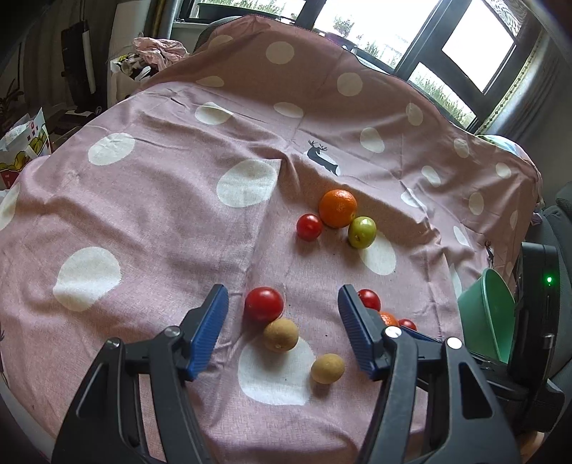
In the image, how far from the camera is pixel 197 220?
0.184 metres

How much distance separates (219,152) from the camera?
0.243 m

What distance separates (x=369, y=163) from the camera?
1.285 ft

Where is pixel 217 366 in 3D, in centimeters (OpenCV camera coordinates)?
(-4.0, 7.6, 10.4)

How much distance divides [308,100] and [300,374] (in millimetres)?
509

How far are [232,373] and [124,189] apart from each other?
199 millimetres

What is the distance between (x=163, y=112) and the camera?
0.872ft

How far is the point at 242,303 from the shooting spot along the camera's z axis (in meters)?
0.146

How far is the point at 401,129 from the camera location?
17.55 inches

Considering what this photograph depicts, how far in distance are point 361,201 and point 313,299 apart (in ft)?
0.491

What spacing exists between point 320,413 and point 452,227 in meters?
0.481

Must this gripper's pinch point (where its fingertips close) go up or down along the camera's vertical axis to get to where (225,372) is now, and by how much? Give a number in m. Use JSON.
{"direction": "down", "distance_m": 0.050}

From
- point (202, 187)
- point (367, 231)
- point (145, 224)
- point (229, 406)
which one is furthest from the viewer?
point (367, 231)

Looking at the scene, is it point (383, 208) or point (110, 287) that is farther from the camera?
point (383, 208)

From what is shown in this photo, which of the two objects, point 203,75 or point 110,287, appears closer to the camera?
point 110,287

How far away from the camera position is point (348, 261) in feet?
0.773

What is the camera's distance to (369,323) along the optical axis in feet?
0.275

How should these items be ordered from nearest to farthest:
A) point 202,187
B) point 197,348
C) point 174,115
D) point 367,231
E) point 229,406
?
point 197,348
point 229,406
point 202,187
point 367,231
point 174,115

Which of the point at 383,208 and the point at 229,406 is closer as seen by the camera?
the point at 229,406

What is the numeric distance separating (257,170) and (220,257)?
0.111 m

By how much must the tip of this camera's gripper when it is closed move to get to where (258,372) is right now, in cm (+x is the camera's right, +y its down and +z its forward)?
(-2.0, 6.7, 0.5)

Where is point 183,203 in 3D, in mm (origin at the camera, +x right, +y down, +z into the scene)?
(-100, -29, 193)

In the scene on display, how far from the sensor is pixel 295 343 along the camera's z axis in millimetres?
145

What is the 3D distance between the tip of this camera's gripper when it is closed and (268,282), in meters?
0.058

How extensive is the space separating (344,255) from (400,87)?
0.507 meters

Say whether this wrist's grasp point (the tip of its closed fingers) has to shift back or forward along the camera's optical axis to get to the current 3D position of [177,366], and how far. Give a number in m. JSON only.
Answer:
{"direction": "back", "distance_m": 0.070}

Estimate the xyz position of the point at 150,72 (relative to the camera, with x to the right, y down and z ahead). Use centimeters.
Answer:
(-33.1, -39.3, 34.5)
